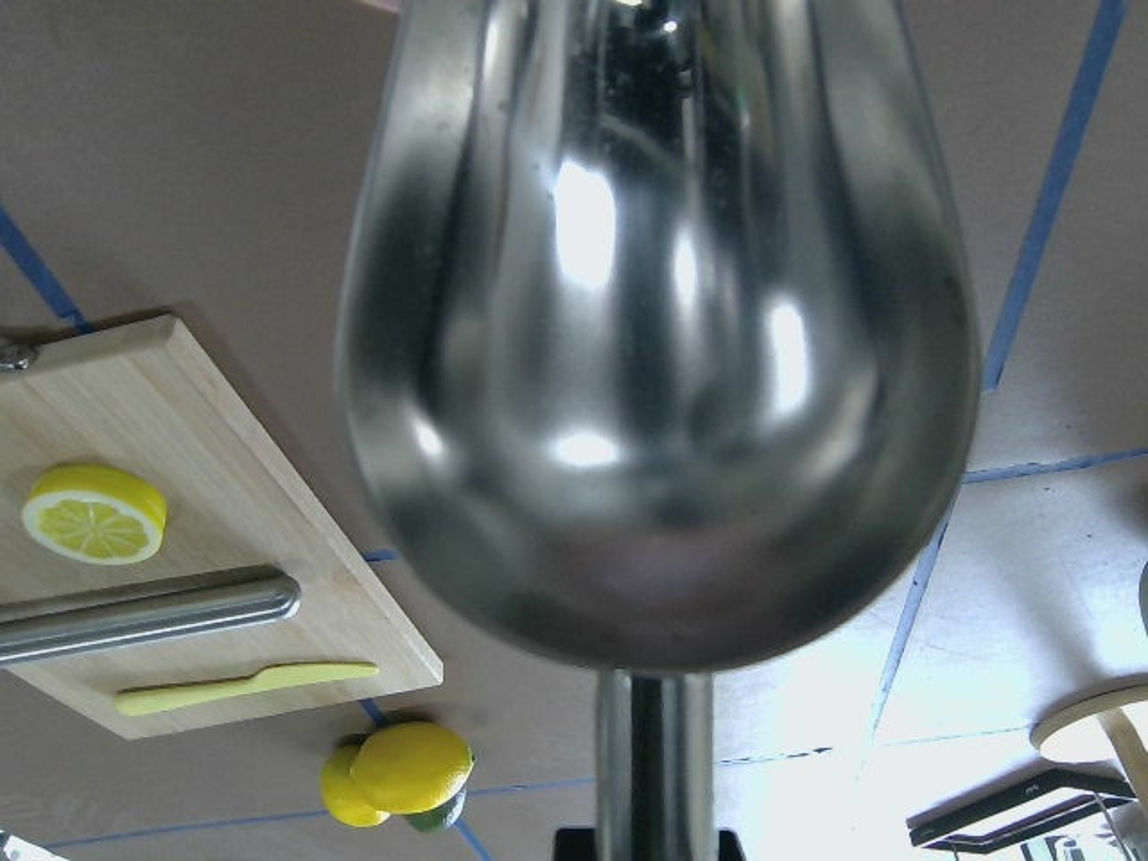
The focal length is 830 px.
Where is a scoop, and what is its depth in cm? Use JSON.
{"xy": [659, 341], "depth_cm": 8.9}
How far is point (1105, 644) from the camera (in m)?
0.643
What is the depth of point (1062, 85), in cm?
29.3
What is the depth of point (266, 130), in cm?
28.2
